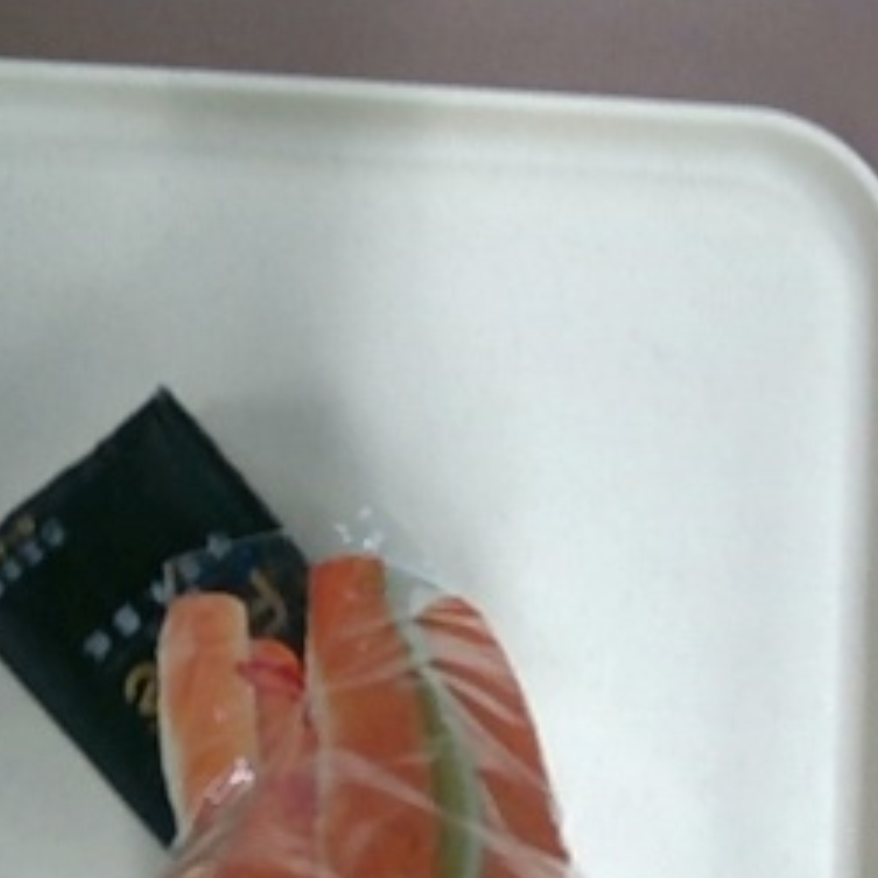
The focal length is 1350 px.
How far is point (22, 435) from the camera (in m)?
0.266
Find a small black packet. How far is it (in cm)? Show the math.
Pixel: (85, 603)
Endpoints: (47, 711), (270, 514)
Size in the image = sqrt((270 - 47)**2 + (711 - 514)**2) = 298 px
Actual size ~ 5.2 cm
Distance from the camera = focal length * actual size / size in the image = 1350 * 5.2 / 298 = 23.6 cm
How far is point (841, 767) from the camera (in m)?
0.277
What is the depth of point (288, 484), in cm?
27.1
